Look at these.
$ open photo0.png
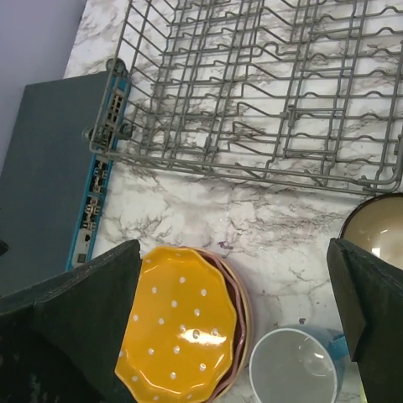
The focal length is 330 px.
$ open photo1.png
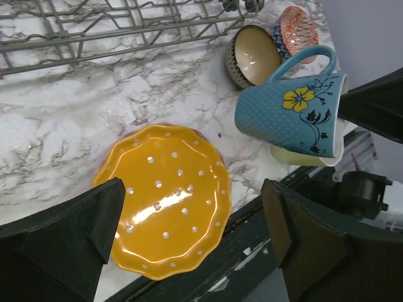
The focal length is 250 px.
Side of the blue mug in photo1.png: right.
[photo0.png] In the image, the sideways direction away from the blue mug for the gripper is left.
